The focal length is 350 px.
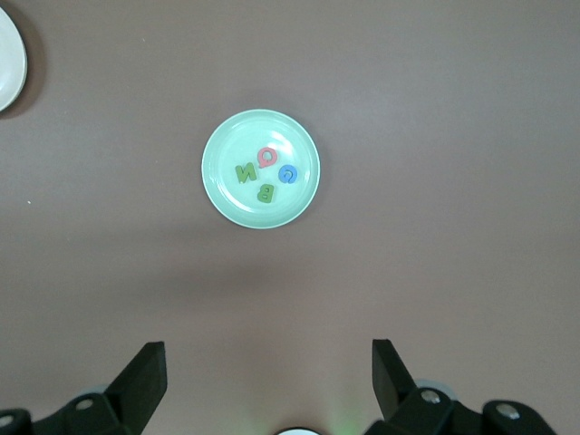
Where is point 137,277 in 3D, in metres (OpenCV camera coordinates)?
(-0.287, 0.109, 0.648)

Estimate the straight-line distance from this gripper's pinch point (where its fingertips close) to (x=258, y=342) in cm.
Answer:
53.0

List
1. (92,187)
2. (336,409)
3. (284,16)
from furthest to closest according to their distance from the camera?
(336,409), (92,187), (284,16)

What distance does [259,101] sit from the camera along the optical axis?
1.941 ft

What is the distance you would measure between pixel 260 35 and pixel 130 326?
1.884 feet

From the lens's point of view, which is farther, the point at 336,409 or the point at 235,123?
the point at 336,409

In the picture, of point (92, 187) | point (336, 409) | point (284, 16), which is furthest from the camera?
point (336, 409)

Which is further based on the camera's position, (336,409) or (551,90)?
(336,409)

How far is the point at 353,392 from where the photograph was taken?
67.6cm

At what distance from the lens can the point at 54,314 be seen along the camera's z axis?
66.3 cm

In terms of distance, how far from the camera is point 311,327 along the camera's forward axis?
655 millimetres

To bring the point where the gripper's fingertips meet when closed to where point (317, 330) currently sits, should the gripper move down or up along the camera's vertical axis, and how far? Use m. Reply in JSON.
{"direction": "down", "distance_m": 0.149}

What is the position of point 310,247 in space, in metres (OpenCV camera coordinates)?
(0.032, 0.052, 0.631)

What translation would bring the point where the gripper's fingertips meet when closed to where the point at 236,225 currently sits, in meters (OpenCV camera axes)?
(-0.088, -0.049, 0.464)

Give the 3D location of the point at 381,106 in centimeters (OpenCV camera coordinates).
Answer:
(14.9, -18.9, 58.9)

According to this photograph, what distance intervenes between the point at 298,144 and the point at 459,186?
28.8 cm

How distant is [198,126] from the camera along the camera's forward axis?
0.60m

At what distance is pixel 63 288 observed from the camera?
25.76 inches

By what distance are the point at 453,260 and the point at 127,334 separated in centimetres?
62.4

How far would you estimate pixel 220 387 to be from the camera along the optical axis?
68.0 centimetres

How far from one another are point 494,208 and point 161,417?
746 mm

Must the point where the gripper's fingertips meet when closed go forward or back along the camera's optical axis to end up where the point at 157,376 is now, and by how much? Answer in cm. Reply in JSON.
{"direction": "back", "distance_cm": 2.5}

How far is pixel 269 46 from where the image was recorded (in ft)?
1.89

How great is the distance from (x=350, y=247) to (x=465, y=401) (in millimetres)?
381

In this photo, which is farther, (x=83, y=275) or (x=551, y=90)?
(x=83, y=275)

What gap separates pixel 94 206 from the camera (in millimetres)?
628

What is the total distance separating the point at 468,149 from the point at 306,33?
0.33 m
